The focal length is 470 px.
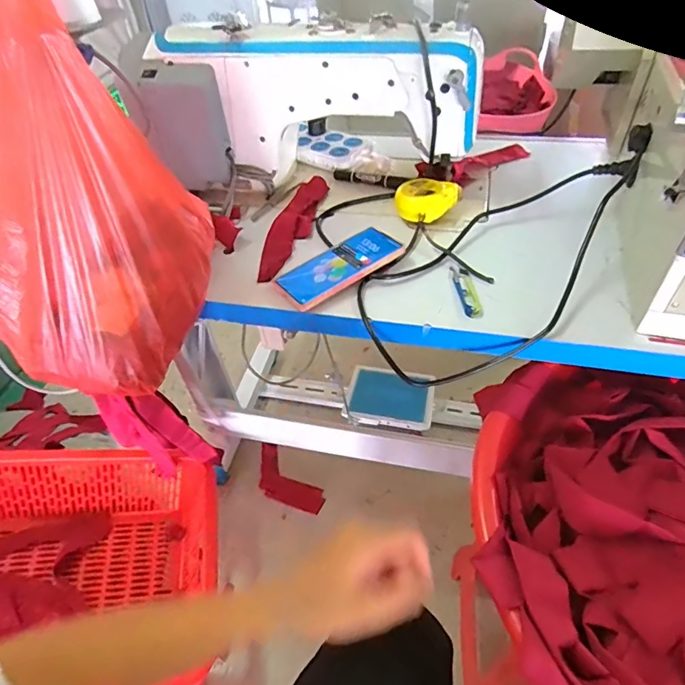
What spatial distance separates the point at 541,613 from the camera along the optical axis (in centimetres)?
40.9

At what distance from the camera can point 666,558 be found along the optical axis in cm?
48.7

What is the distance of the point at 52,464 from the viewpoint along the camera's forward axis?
1.021m

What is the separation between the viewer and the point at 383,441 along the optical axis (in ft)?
3.628

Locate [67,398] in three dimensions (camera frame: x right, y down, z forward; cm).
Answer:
(-81.3, 16.5, 139.4)

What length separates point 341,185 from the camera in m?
0.778

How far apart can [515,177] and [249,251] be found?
1.464 feet

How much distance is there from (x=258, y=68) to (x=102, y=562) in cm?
104.4

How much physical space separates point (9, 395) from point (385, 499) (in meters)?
1.219

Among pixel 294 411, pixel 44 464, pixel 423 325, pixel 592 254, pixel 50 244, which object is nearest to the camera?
pixel 50 244

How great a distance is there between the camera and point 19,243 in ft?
1.644

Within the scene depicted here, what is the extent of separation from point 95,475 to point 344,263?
2.679 ft

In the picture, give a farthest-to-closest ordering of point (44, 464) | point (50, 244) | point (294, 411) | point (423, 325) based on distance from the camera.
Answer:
point (294, 411), point (44, 464), point (423, 325), point (50, 244)

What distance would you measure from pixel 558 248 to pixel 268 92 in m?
0.444

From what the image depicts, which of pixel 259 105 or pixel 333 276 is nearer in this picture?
pixel 333 276

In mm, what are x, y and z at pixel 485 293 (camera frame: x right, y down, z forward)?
(176, -60, 579)

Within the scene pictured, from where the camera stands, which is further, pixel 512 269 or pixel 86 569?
pixel 86 569

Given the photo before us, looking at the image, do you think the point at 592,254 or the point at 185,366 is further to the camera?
the point at 185,366

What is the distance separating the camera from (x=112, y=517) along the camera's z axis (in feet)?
3.664

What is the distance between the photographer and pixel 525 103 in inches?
57.68

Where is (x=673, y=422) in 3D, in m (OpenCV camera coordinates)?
(0.390, 0.095, 0.555)

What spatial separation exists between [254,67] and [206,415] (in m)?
0.753

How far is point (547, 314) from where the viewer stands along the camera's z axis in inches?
21.04
